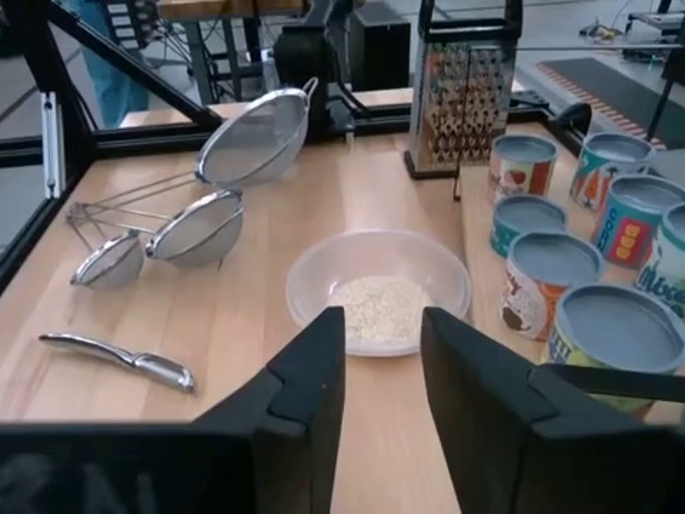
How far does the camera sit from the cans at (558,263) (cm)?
33.1 cm or so.

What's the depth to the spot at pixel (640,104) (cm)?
302.3 cm.

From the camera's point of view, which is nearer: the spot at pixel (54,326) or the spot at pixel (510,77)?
The nearer one is the spot at pixel (54,326).

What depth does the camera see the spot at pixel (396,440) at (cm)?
I'd estimate 33.6 cm.

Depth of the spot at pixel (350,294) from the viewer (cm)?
About 43.9 cm.

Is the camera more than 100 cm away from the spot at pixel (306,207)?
no

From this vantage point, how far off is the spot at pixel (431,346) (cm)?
Close to 9.6 cm.

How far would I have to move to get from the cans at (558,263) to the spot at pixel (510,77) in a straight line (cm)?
Best guess: 33.3 cm.

